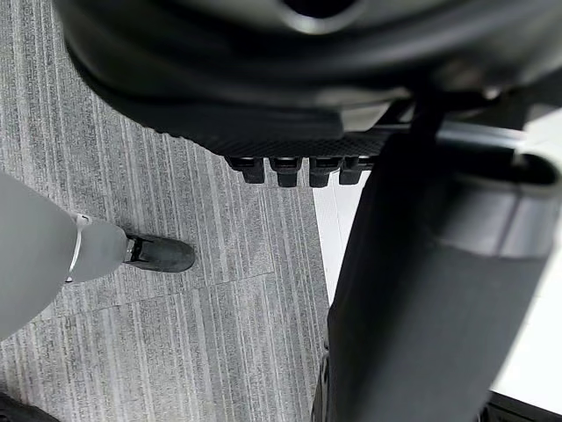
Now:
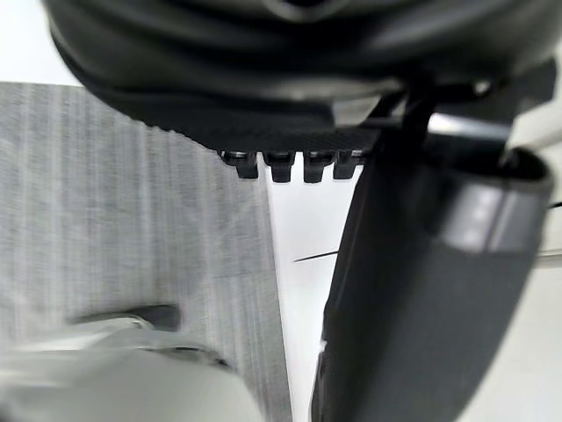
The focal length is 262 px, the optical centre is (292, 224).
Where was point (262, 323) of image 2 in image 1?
[302, 221]
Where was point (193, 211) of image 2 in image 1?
hidden
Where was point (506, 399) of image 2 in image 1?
hidden
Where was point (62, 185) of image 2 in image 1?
hidden
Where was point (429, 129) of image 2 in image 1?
moved
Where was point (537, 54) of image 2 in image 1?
on the gripper
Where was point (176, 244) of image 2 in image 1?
hidden
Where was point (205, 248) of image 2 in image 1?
hidden
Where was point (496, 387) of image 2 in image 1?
hidden
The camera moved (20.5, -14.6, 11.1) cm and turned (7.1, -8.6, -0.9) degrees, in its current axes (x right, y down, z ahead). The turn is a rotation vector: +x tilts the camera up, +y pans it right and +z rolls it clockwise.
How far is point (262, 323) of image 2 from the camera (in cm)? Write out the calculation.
In image 1: (302, 221)
Lens distortion: small
Without the rotation = (302, 221) rotated by (-7.1, 8.6, 0.9) degrees = (342, 254)
Shift in x = 342 - 262 = 80 px
Pixels from centre = 342 - 292 = 50 px
Depth = (focal length * move right - pixels from centre * move ahead) / shift = (262 * 20.5 - 50 * 11.1) / 80 = (5371 - 555) / 80 = 4816 / 80 = 60.2 cm
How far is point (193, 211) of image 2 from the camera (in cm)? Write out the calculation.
In image 1: hidden, so can't triangulate
Depth by eye ≈ 59.3 cm
